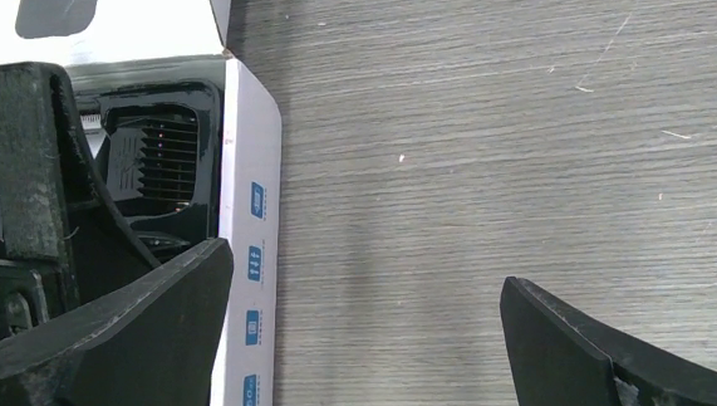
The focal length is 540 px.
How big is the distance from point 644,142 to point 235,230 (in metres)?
0.20

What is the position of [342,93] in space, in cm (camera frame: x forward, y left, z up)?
(29.6, 0.9, 5.9)

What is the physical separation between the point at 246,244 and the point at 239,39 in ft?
0.45

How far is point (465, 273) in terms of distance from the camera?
0.26 m

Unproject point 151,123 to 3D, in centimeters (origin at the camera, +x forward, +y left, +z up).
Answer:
(26.2, 9.9, 3.7)

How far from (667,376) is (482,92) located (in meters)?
0.22

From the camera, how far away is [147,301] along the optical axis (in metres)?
0.10

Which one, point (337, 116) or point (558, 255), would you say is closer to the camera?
point (558, 255)

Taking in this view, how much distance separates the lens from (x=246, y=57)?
31.4 cm

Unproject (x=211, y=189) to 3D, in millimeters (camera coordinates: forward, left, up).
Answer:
(241, 65, 6)

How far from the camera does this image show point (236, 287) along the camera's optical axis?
9.07 inches

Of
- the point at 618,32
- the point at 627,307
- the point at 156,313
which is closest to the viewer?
the point at 156,313

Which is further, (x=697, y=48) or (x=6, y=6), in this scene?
(x=6, y=6)

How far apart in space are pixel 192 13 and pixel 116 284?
0.14 m

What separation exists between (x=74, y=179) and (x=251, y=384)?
130 millimetres

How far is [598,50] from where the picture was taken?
0.888 feet

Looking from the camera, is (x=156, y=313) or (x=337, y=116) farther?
(x=337, y=116)

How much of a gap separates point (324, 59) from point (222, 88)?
0.07 meters

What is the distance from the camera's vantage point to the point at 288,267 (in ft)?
0.93

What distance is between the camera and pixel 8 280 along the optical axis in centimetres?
14.0

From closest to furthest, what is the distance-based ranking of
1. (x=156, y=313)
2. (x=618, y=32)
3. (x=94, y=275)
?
(x=156, y=313) < (x=94, y=275) < (x=618, y=32)

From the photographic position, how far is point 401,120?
28.6cm

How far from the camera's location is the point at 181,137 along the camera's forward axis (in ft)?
0.85
